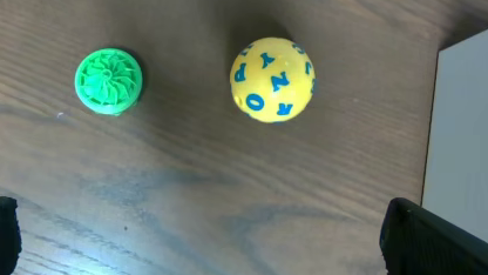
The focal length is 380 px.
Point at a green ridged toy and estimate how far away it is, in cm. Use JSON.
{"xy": [110, 73], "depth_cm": 29.3}
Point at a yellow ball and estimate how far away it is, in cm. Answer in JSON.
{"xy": [271, 78], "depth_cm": 26.7}
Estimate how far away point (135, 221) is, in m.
0.296
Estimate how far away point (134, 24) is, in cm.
33.5
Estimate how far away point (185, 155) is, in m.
0.312
